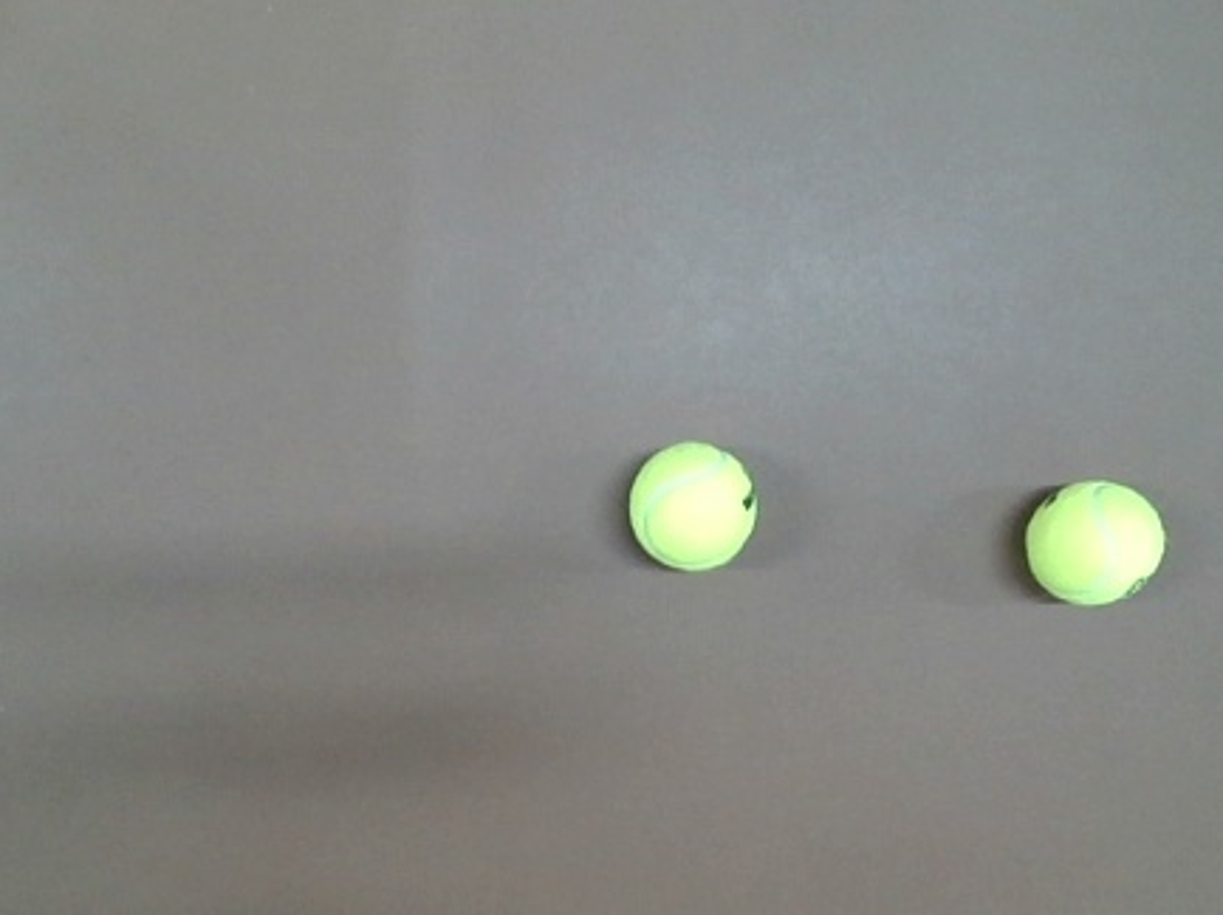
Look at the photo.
### How far away does the yellow-green tennis ball at (693, 512) sit from the point where this was shot?
A. 44 inches
B. 11 inches
C. 22 inches
C

